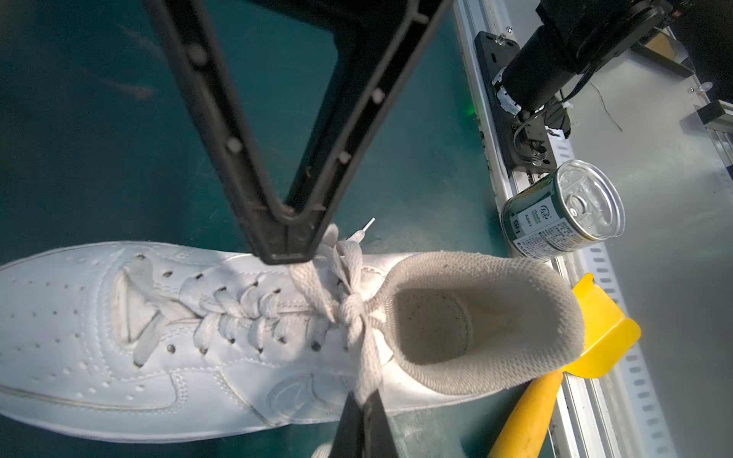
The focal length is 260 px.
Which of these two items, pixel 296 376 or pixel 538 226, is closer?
pixel 296 376

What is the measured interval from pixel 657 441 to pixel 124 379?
42.7 centimetres

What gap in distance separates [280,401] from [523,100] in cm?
36.7

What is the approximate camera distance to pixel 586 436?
0.226 meters

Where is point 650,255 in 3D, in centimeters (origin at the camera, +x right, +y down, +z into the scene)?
(36.7, 0.3, 32.8)

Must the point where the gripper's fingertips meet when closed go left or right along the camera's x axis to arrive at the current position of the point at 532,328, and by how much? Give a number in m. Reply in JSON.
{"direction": "right", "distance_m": 0.082}

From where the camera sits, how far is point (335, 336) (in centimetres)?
9.9

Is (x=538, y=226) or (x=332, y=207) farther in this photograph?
(x=538, y=226)

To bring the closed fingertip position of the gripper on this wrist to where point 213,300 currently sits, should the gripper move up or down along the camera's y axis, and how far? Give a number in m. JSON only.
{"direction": "up", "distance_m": 0.032}

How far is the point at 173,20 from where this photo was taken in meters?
0.042

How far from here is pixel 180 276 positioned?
0.109 meters

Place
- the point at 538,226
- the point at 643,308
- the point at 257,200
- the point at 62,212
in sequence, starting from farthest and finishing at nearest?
the point at 643,308 → the point at 538,226 → the point at 62,212 → the point at 257,200

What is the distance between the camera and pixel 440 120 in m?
0.288

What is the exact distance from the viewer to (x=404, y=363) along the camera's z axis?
0.334 feet

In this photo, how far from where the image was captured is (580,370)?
234 millimetres

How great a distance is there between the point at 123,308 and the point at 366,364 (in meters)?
0.101

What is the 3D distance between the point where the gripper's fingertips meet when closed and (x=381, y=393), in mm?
10

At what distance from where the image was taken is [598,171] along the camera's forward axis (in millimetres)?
237

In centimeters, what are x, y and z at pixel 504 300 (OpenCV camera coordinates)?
(7.5, 2.4, 13.5)

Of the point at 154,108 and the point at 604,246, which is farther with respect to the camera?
the point at 604,246

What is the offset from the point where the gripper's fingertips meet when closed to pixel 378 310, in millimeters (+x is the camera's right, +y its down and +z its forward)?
(7, -29, 7)

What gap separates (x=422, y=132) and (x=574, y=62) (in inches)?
6.06

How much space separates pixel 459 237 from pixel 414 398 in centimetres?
17.4

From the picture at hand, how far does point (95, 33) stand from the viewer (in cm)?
20.3

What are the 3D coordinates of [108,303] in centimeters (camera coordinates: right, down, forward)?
(-10.2, 1.9, 10.4)

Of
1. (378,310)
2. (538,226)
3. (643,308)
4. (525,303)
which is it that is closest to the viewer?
(378,310)

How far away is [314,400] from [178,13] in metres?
0.122
